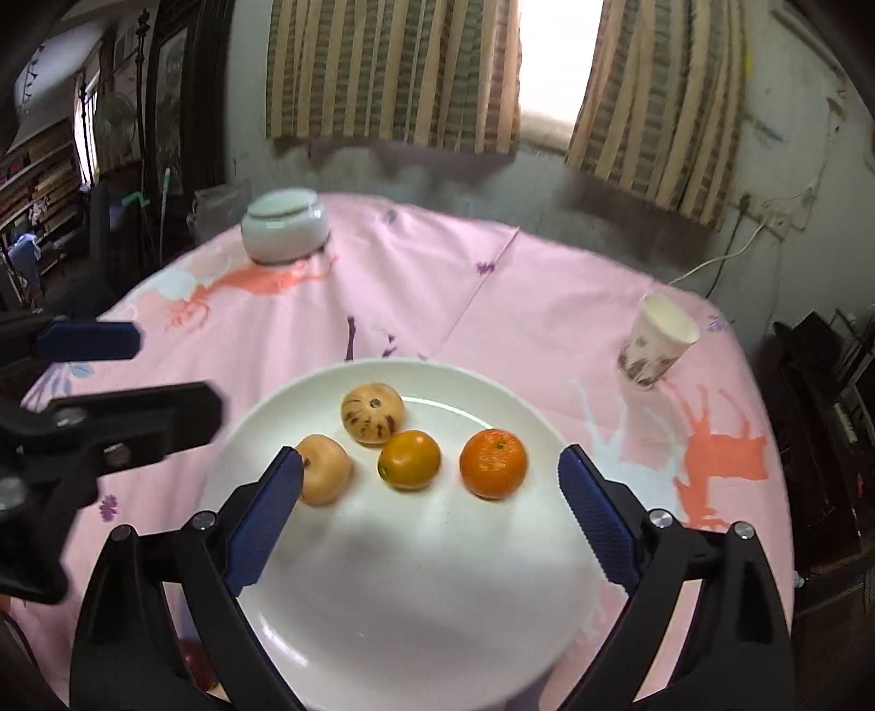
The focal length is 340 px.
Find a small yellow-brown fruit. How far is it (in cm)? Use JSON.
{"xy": [372, 411], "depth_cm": 22.5}
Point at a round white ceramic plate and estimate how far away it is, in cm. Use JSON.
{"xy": [436, 598], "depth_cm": 16.5}
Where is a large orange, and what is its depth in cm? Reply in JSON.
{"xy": [493, 460], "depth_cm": 20.1}
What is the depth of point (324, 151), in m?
1.026
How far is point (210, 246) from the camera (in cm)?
45.4
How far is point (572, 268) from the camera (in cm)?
46.8
